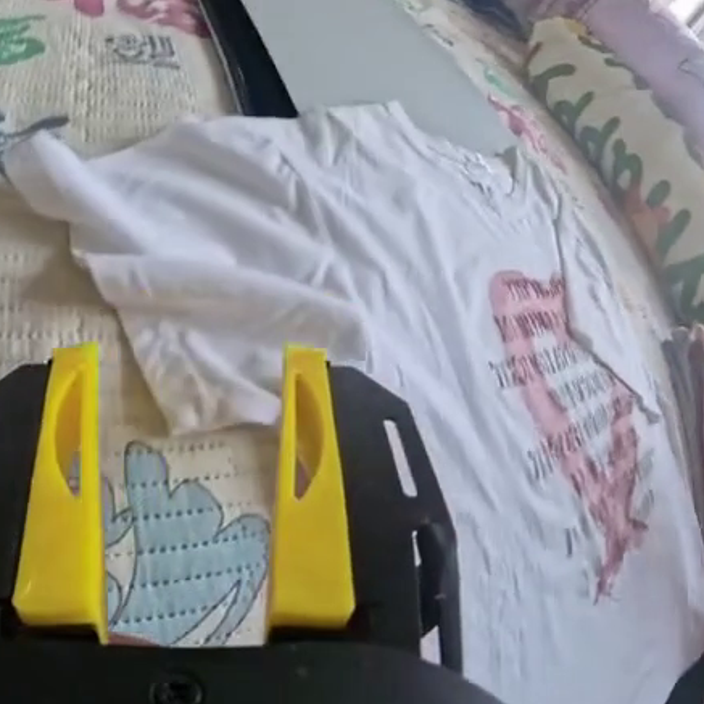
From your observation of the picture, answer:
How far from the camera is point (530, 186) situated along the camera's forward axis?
0.590 meters

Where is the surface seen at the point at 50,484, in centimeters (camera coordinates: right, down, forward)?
(-5.2, 2.5, 6.6)

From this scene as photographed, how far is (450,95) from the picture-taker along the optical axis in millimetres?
633

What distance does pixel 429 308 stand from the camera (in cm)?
33.1

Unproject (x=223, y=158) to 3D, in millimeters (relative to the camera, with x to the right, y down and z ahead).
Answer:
(-77, -125, 268)

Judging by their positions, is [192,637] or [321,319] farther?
[321,319]

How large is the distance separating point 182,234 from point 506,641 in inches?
11.95

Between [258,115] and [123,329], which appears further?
[258,115]

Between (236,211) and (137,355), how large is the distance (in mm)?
119

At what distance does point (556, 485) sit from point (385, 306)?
189 mm

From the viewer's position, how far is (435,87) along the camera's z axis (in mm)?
615

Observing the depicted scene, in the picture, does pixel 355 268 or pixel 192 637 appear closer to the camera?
pixel 192 637

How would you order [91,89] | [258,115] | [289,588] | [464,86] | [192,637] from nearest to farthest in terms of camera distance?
[289,588], [192,637], [91,89], [258,115], [464,86]

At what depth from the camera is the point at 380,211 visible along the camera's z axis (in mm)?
349

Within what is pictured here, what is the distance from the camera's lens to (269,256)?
267 millimetres

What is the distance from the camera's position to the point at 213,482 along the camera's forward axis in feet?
0.642

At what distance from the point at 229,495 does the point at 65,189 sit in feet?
0.561

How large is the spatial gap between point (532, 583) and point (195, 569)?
8.32 inches

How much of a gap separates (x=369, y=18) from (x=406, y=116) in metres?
0.360

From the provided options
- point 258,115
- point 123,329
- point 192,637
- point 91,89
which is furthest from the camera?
point 258,115

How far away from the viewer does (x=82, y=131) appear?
23.5 cm

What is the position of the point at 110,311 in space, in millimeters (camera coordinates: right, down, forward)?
(-116, -20, 198)

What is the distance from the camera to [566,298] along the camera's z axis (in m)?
0.507
